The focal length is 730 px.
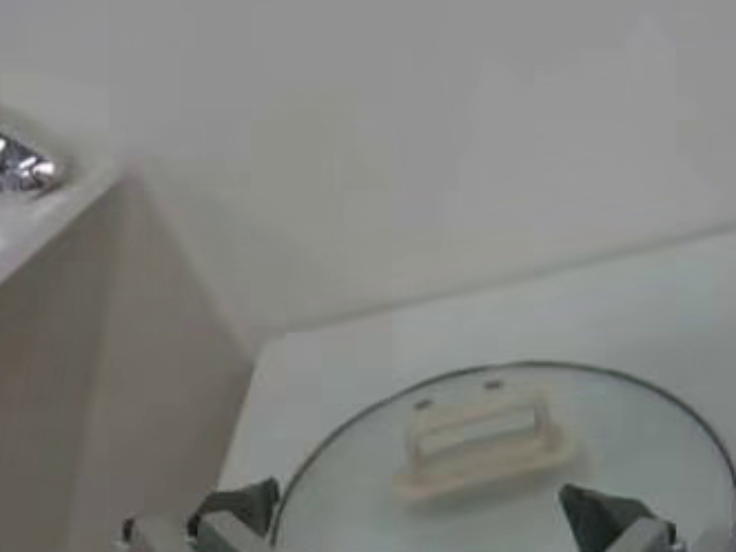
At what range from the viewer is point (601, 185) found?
0.664m

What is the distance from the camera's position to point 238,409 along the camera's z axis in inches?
30.40

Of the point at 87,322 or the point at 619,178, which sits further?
the point at 87,322

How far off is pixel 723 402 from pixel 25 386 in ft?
2.196

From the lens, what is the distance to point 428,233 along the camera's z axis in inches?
27.13

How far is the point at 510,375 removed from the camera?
0.551m

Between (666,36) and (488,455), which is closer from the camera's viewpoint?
(488,455)

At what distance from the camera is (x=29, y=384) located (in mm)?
772

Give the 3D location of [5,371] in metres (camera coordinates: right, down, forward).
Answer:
(-0.377, 0.100, 0.766)

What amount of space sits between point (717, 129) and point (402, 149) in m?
0.280

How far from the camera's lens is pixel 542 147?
654mm

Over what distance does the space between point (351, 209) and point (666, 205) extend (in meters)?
0.291

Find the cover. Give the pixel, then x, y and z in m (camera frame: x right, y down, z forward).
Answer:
[504,451], at (0.080, 0.103, 0.421)

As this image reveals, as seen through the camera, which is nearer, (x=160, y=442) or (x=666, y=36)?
(x=666, y=36)

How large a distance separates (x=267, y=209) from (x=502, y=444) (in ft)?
1.165

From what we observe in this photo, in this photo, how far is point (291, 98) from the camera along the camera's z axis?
64.8 centimetres

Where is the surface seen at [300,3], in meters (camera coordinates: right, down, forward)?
(-0.055, -0.225, 0.619)

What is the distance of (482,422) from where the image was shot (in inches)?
16.50
